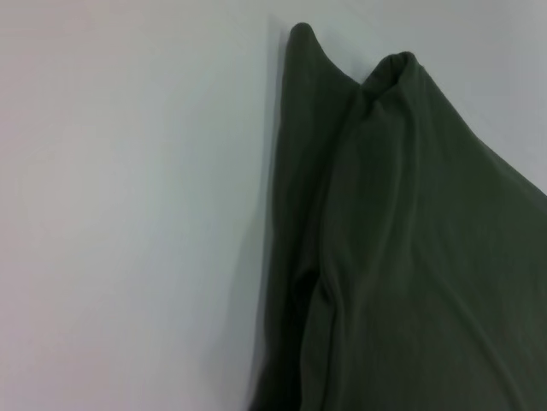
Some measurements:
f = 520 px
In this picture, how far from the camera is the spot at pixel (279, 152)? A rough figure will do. 26 cm.
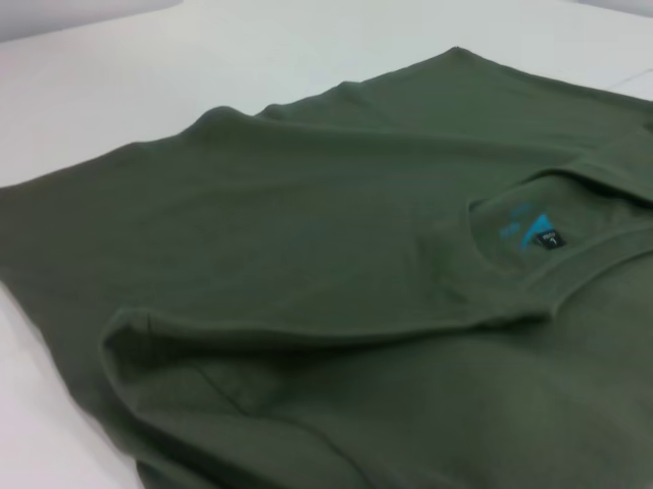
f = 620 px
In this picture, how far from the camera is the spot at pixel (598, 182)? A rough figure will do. 42 cm.
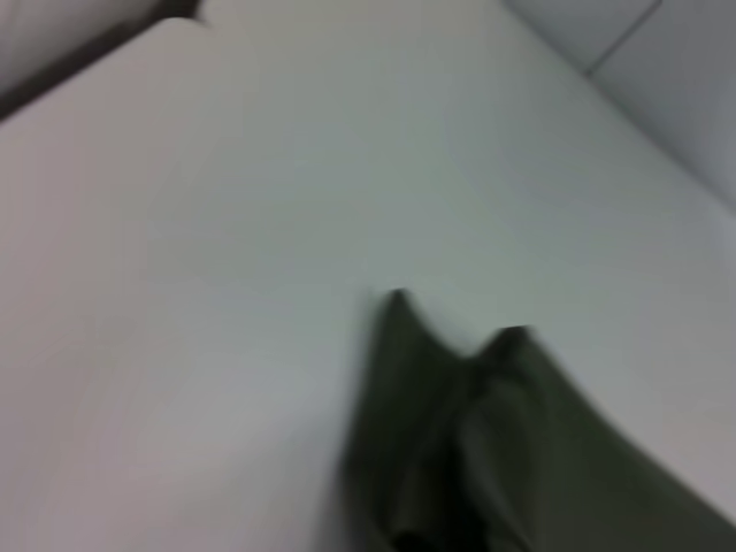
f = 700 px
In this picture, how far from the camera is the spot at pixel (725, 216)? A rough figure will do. 101 cm.
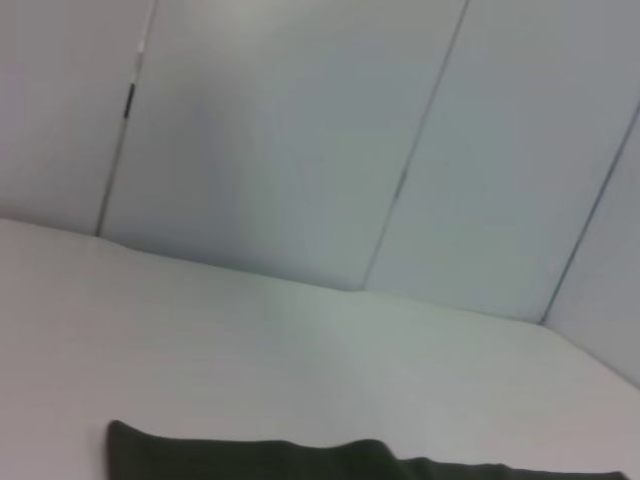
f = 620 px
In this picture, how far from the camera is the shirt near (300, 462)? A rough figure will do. 47 cm.
